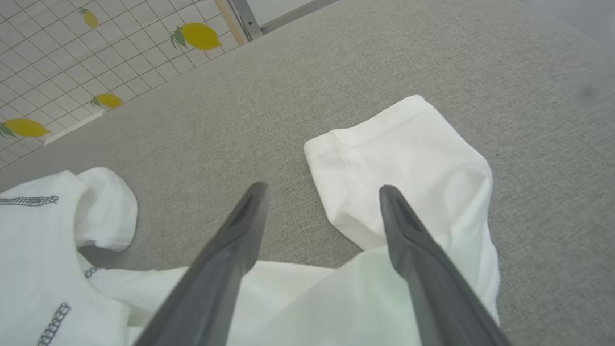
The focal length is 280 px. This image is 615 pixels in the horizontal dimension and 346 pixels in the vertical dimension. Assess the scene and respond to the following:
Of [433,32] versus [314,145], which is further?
[433,32]

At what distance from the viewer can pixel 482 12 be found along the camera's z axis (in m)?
0.252

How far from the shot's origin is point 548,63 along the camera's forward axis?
199mm

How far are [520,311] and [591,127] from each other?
0.127 metres

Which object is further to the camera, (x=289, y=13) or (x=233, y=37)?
(x=289, y=13)

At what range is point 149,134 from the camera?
0.905 feet

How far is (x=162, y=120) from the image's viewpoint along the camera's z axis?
0.283 meters

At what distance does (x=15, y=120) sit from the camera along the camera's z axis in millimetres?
740

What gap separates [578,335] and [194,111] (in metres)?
0.309

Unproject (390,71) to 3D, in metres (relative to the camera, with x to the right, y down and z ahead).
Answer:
(0.069, -0.084, 0.230)

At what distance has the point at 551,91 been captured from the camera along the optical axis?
7.29 inches

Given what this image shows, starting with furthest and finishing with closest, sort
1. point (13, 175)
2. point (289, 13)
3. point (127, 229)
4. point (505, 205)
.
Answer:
1. point (289, 13)
2. point (13, 175)
3. point (127, 229)
4. point (505, 205)

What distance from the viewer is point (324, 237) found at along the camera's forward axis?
0.546ft

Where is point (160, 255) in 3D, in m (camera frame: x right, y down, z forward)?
(-0.099, 0.055, 0.191)

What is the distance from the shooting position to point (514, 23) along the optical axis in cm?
23.3

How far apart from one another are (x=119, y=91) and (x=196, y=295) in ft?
2.923

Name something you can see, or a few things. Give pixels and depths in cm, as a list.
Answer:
- cuff (405, 156): 17.7 cm
- lemon-patterned grid panel (36, 48): 63.1 cm

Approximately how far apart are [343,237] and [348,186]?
3.1cm
